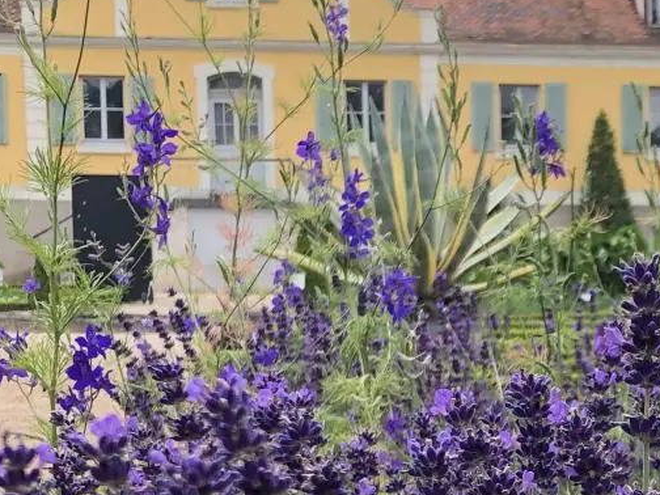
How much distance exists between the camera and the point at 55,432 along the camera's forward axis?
2.74 metres

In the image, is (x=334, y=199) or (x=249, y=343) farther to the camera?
(x=334, y=199)

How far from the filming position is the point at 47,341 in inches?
141

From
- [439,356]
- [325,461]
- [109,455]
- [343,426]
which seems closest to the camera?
[109,455]

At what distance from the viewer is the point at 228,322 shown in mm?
3710

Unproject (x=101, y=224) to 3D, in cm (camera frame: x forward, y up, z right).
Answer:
(2323, 39, -380)

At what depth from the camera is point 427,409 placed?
2888 mm

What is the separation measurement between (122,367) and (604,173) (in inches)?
734

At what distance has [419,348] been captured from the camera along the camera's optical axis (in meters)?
4.97

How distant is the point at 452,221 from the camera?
9.46 metres

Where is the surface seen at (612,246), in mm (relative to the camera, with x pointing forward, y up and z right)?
(14675, 6, 3220)

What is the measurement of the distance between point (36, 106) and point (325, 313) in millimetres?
17268

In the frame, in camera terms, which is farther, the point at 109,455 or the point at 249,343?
the point at 249,343

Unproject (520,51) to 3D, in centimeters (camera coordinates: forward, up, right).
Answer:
(2359, 357, 347)

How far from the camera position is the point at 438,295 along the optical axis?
5636 millimetres

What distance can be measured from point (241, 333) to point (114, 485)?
3.63 meters

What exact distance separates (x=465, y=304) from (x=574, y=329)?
492mm

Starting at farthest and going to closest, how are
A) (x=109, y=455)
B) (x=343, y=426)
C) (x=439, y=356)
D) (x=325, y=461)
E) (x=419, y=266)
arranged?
(x=419, y=266), (x=439, y=356), (x=343, y=426), (x=325, y=461), (x=109, y=455)

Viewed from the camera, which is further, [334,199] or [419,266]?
[419,266]

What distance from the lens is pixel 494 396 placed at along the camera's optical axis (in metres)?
4.63

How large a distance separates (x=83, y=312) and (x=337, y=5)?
1684mm

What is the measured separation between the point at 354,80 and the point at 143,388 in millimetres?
19204

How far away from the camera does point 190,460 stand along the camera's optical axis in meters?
1.25
